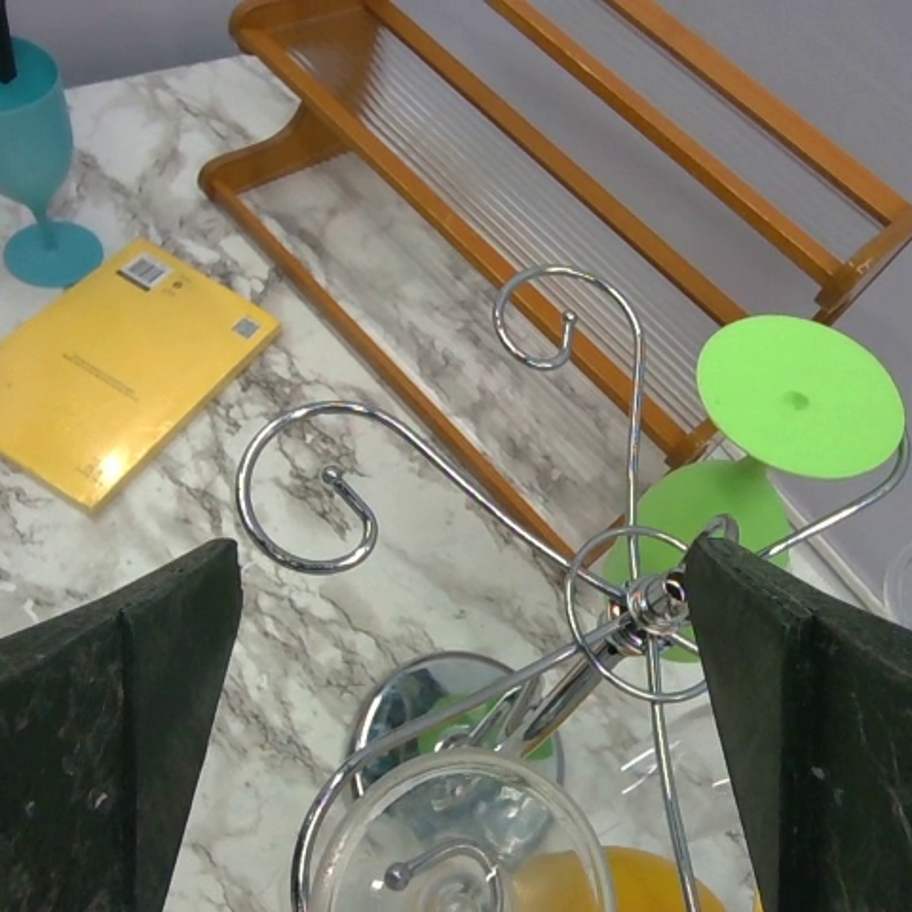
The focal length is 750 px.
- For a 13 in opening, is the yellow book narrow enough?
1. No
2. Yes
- 2. Yes
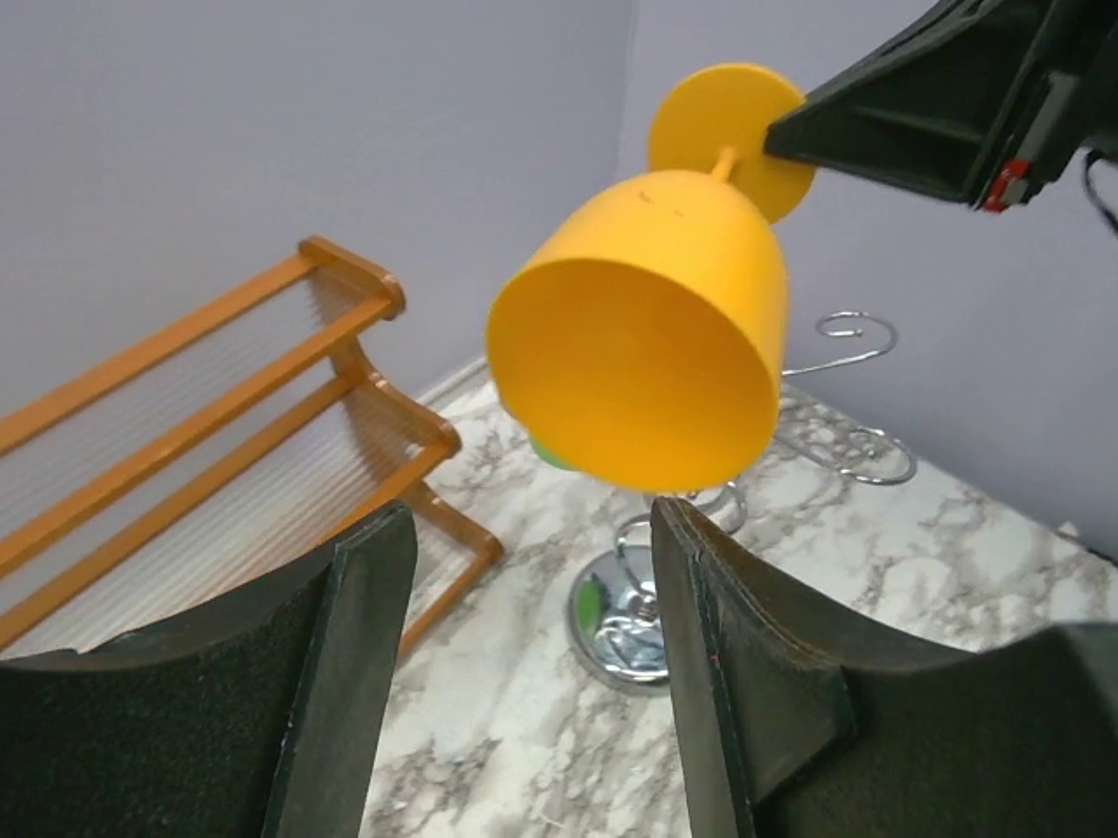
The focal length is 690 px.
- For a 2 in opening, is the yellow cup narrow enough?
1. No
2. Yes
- 1. No
